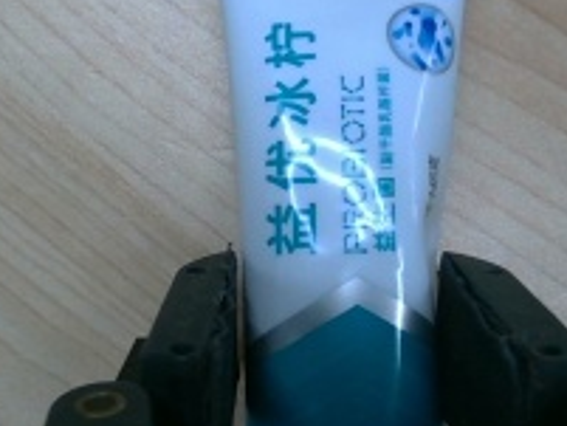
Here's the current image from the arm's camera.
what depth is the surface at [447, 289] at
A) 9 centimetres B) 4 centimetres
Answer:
A
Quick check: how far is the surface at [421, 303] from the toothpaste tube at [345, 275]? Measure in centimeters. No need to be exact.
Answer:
1 centimetre
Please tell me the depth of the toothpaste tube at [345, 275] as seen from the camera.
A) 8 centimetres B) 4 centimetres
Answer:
A
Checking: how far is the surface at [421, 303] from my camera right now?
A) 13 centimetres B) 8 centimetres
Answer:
B
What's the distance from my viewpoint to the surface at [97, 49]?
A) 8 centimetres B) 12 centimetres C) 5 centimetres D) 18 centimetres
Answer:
B
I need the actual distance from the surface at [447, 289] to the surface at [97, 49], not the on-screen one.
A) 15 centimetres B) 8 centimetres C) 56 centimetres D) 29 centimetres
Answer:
B
